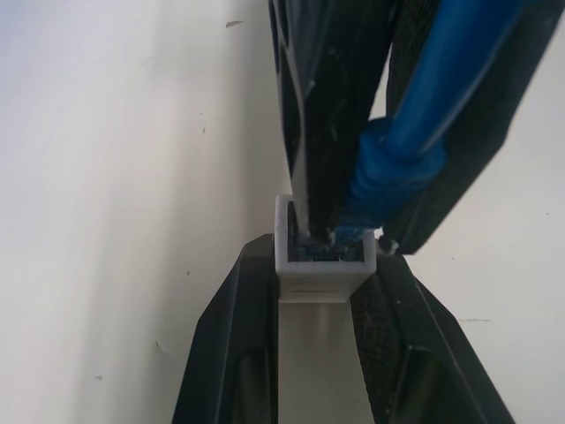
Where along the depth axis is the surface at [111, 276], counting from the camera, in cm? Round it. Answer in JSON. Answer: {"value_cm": 10}
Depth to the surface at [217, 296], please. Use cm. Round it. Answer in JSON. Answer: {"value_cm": 7}
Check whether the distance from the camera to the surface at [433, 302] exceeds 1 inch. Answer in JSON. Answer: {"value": true}
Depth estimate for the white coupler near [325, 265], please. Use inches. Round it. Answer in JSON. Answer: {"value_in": 3}
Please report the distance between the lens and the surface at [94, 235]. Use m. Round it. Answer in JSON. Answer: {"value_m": 0.11}
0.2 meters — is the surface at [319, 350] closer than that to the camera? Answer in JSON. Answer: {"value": true}
